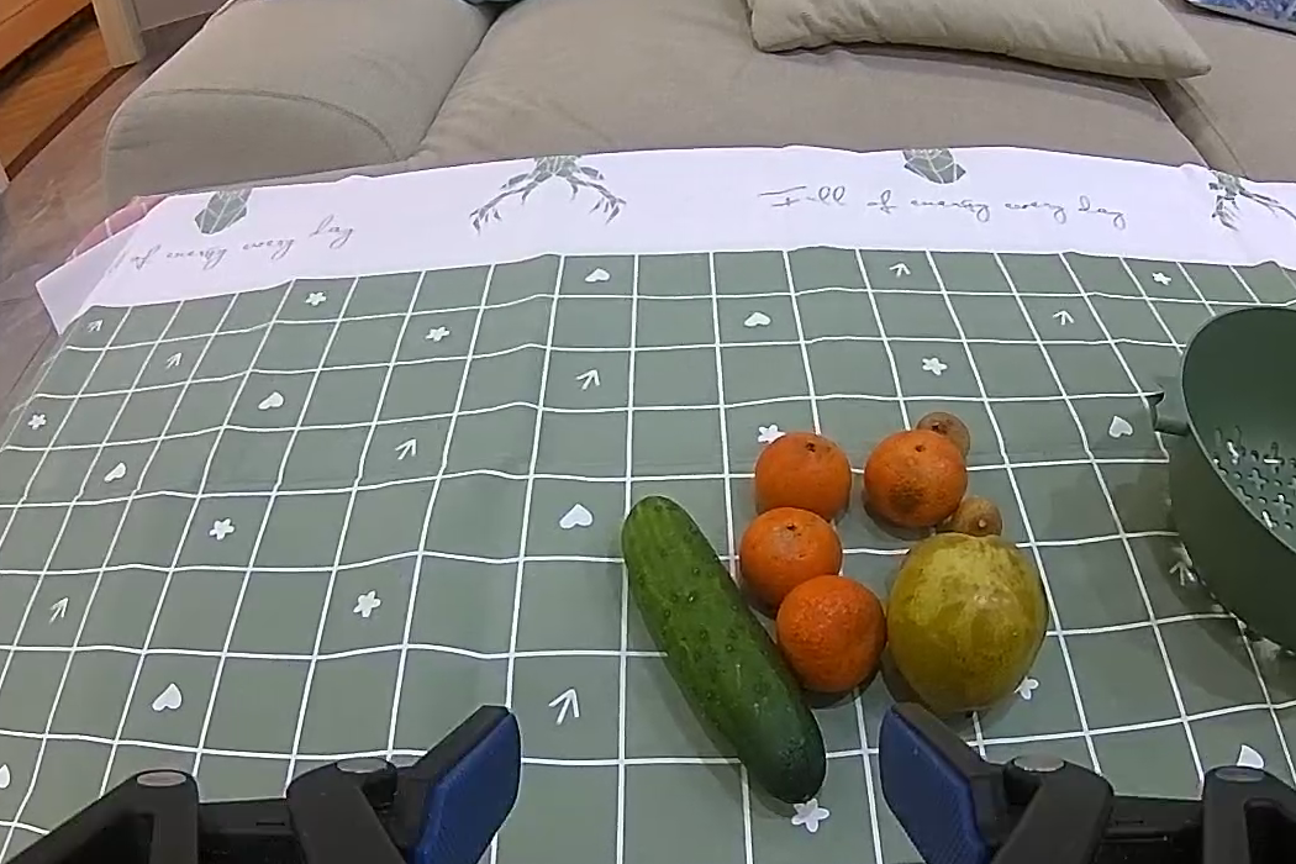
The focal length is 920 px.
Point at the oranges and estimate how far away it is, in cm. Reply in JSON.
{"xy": [791, 552], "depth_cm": 37.5}
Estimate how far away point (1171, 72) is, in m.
0.75
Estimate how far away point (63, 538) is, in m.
0.43
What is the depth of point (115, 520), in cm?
44.0
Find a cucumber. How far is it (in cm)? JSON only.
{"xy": [721, 644], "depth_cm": 34.7}
